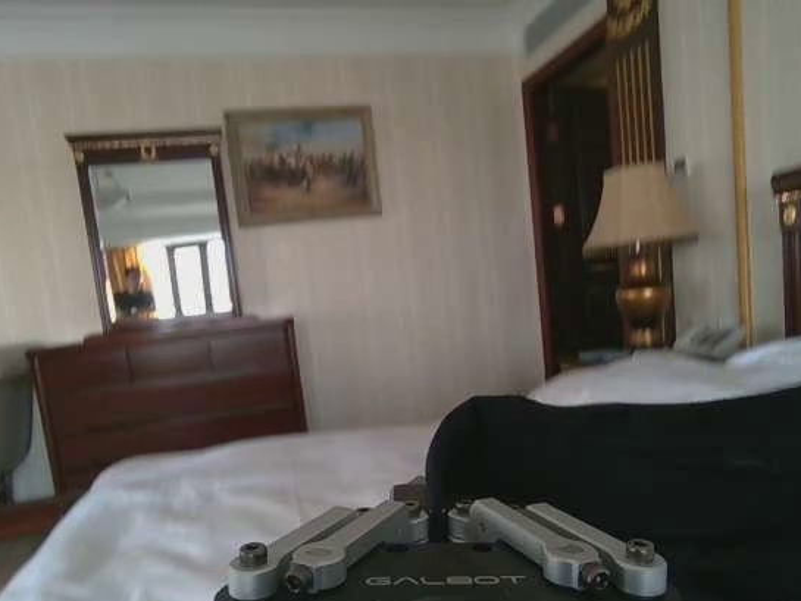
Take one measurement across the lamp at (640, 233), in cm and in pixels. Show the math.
Actual size: about 60.2 cm
Edges: (621, 313), (659, 161)
Size in pixels = sqrt((659 - 621)^2 + (313 - 161)^2) = 157 px
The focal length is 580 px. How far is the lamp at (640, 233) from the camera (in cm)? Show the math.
Distance = focal length * actual size / size in pixels = 580 * 60.2 / 157 = 222.4 cm
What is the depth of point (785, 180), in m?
1.84
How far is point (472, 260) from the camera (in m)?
3.52
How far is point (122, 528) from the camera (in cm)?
92.7
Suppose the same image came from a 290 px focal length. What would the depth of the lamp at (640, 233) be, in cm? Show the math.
Distance = focal length * actual size / size in pixels = 290 * 60.2 / 157 = 111.2 cm
